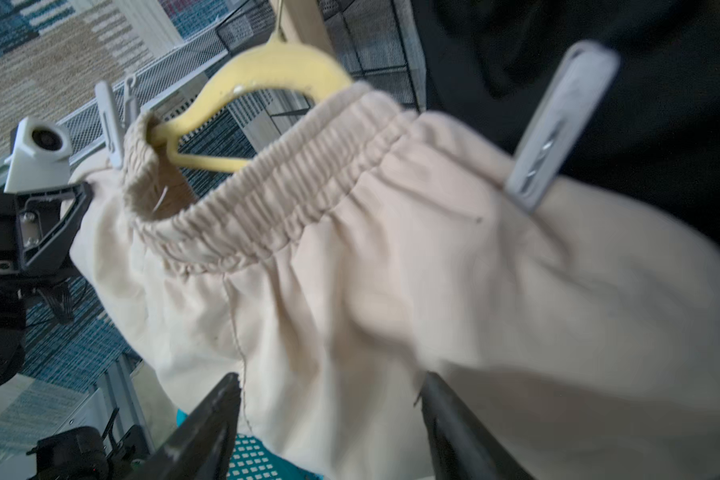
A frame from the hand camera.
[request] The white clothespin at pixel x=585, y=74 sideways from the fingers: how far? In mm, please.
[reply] right by 78 mm
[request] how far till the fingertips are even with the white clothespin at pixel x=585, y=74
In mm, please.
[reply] 34 mm
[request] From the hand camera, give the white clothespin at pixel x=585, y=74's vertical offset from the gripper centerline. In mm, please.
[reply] up by 93 mm
